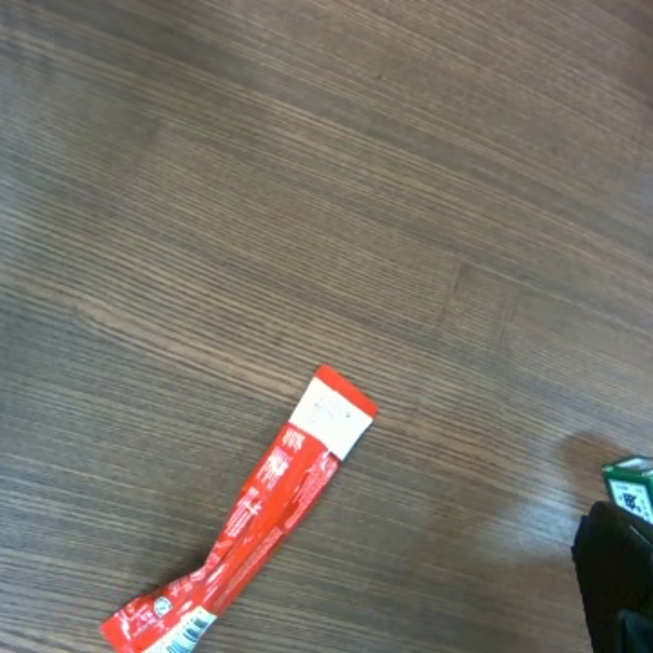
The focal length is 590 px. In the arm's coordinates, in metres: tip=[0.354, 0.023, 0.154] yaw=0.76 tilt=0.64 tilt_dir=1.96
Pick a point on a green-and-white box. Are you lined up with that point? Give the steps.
Green-and-white box: at (646, 481)
Where the gripper would land, going straight down: (183, 456)
Gap right in the picture: about 0.225 m
Gap up in the picture: about -0.013 m
Picture right, in the arm's axes = (cos(yaw), sin(yaw)) = (cos(0.76), sin(0.76)) = (0.725, 0.689)
Picture up, in the arm's axes = (-sin(yaw), cos(yaw)) = (-0.689, 0.725)
Move = gap right * picture right + gap up * picture up = 0.225 * (0.725, 0.689) + (-0.013) * (-0.689, 0.725) = (0.172, 0.146) m
Goal = tip + move = (0.354, 0.023) + (0.172, 0.146) = (0.526, 0.169) m
Distance to move = sqrt(0.172^2 + 0.146^2) = 0.226 m
Lined up (within 0.02 m)? 0.226 >= 0.02, so no
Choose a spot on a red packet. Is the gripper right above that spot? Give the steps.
Red packet: at (160, 624)
Where the gripper would land, going straight down: (183, 456)
Gap right in the picture: about -0.008 m
Gap up in the picture: about -0.067 m
Picture right, in the arm's axes = (cos(yaw), sin(yaw)) = (cos(0.76), sin(0.76)) = (0.725, 0.689)
Picture up, in the arm's axes = (-sin(yaw), cos(yaw)) = (-0.689, 0.725)
Move = gap right * picture right + gap up * picture up = -0.008 * (0.725, 0.689) + (-0.067) * (-0.689, 0.725) = (0.040, -0.054) m
Goal = tip + move = (0.354, 0.023) + (0.040, -0.054) = (0.394, -0.031) m
Distance to move = sqrt(0.040^2 + (-0.054)^2) = 0.067 m
Lined up (within 0.02 m)? 0.067 >= 0.02, so no
